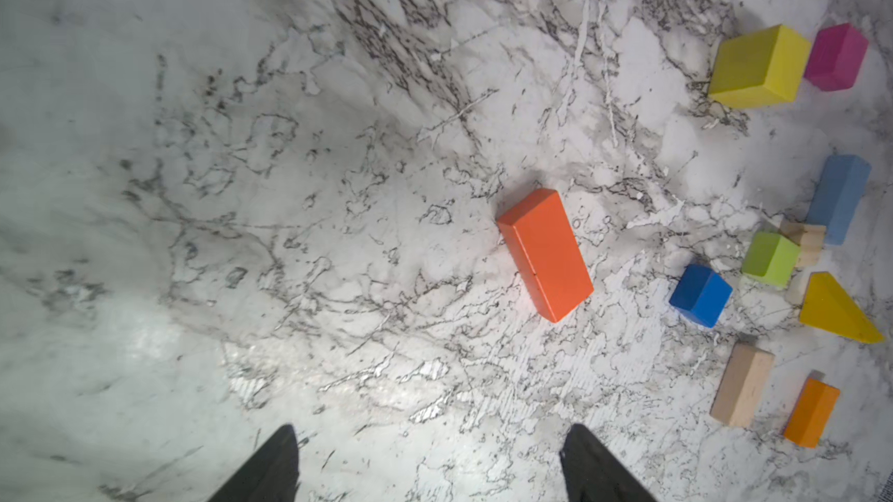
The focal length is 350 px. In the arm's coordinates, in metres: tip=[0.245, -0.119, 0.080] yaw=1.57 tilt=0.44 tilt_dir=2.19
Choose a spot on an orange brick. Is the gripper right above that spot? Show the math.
Orange brick: pixel (545, 254)
Going straight down, the gripper lands at: (366, 329)
Gap right in the picture ~ 0.088 m
Gap up in the picture ~ 0.030 m
Picture right, in the arm's axes = (cos(yaw), sin(yaw)) = (cos(1.57), sin(1.57)) = (0.001, 1.000)
Picture up, in the arm's axes = (-sin(yaw), cos(yaw)) = (-1.000, 0.001)
Move = gap right * picture right + gap up * picture up = 0.088 * (0.001, 1.000) + 0.030 * (-1.000, 0.001) = (-0.030, 0.088) m
New position = tip + move = (0.245, -0.119) + (-0.030, 0.088) = (0.215, -0.031) m
Length of the move = sqrt((-0.030)**2 + 0.088**2) = 0.093 m
Lined up (within 0.02 m)? 0.093 >= 0.02, so no
